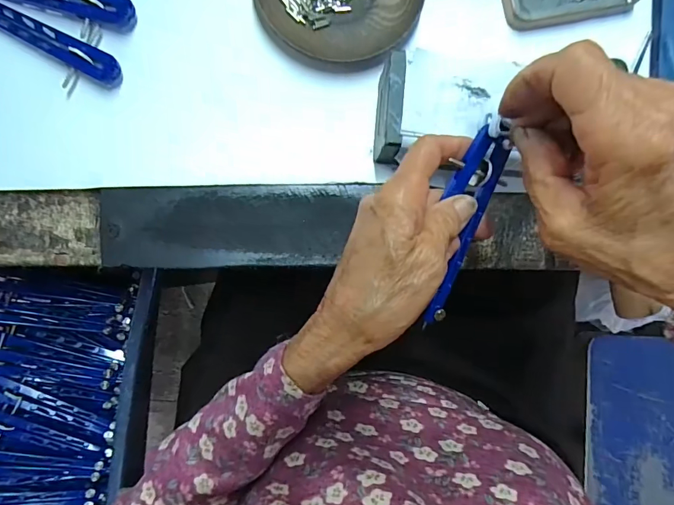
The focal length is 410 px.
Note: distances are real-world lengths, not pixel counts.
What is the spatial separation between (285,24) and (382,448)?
0.281 meters

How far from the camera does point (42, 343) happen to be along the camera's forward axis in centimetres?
37.2

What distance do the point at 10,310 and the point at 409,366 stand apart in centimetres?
36.3

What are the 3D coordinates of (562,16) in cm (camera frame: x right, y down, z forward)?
(16.4, -17.2, 30.6)

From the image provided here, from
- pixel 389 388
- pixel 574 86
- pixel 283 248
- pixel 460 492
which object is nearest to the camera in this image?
pixel 574 86

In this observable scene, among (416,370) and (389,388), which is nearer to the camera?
(389,388)

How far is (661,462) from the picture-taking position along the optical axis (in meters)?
0.875

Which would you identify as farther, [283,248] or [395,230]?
[283,248]

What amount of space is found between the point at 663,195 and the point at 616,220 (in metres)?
0.016

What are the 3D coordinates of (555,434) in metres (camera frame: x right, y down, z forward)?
(0.203, 0.170, 0.386)

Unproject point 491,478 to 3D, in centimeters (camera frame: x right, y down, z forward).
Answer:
(8.6, 12.8, 23.1)

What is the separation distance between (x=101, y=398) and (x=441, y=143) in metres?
0.394

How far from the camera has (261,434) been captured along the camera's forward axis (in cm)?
20.0

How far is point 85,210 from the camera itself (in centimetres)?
27.2

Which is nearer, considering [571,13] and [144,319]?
[571,13]

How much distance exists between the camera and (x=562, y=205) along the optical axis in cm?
17.3

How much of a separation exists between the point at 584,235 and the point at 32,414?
46.1cm

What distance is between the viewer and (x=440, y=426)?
26.5 centimetres

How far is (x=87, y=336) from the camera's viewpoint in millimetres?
391

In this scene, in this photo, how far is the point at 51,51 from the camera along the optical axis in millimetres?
265

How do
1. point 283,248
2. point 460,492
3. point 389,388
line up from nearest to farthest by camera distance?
point 460,492
point 283,248
point 389,388

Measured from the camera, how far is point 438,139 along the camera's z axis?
0.688 ft

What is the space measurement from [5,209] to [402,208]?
0.264 meters
